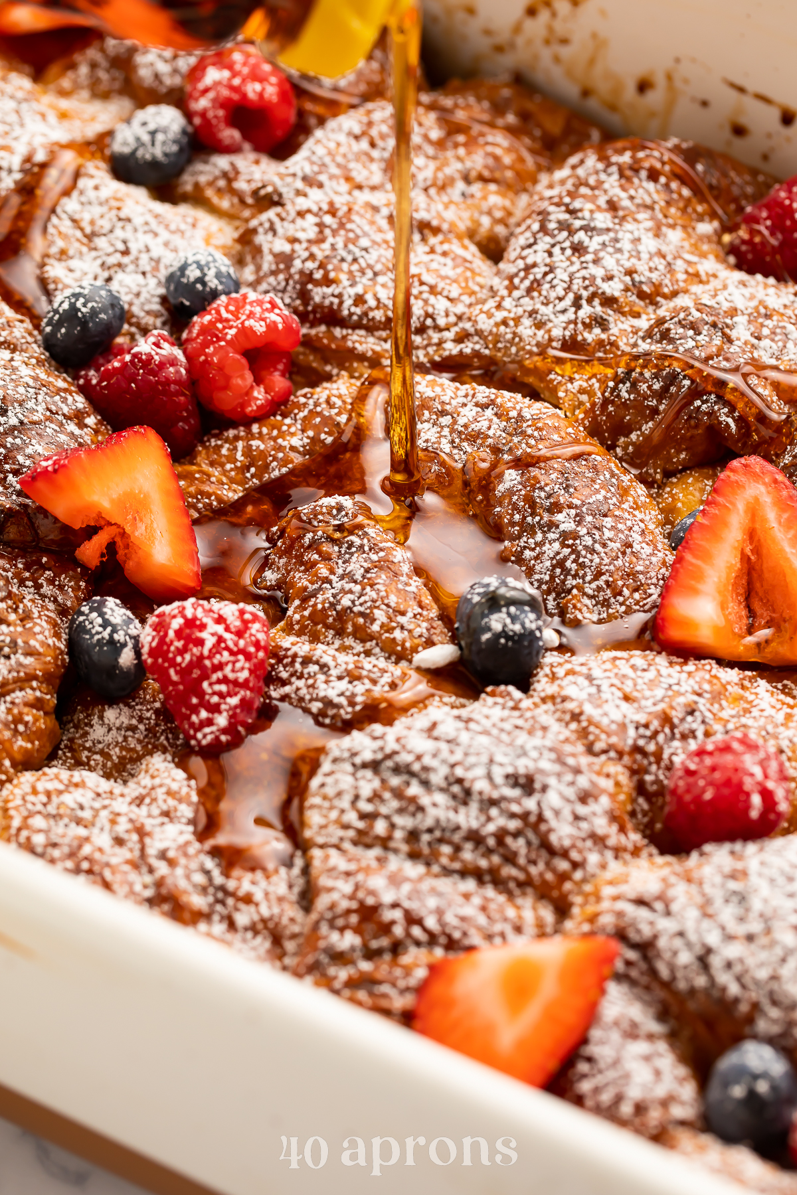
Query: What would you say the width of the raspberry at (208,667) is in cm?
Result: approx. 1.8 centimetres
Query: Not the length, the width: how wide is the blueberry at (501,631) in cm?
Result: approx. 1.4 centimetres
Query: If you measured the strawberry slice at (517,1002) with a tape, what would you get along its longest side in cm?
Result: approx. 2.8 centimetres
